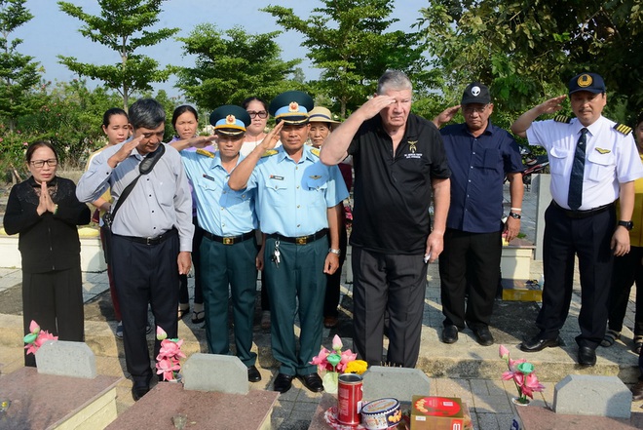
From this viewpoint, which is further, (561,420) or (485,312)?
(485,312)

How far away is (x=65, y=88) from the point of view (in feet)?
87.8

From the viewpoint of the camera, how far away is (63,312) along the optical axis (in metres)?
4.02

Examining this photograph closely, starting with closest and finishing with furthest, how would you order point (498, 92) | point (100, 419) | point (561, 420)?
1. point (561, 420)
2. point (100, 419)
3. point (498, 92)

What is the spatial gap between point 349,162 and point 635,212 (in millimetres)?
2200

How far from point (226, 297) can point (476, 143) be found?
2.15 metres

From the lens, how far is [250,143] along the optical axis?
453 cm

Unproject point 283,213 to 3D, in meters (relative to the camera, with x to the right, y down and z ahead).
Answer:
(-0.25, -0.01, 3.55)

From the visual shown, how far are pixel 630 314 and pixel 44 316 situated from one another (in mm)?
5030

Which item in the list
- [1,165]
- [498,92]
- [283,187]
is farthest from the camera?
[1,165]

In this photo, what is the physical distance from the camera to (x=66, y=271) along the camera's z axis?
13.0 feet

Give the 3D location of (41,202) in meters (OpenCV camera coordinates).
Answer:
(-1.93, -0.09, 3.69)

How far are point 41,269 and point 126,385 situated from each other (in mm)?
1062

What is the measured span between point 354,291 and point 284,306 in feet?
1.67

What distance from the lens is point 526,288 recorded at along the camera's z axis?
5070mm

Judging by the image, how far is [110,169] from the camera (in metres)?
3.34

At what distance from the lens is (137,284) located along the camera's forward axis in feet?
11.9

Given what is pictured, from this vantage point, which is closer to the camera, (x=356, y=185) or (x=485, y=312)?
(x=356, y=185)

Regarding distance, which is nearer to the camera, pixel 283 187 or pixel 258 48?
pixel 283 187

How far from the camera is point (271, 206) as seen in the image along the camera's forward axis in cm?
359

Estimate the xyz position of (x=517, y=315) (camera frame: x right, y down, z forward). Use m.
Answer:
(1.73, 0.88, 4.71)

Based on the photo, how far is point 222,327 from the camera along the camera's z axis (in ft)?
12.9

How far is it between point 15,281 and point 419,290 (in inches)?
200
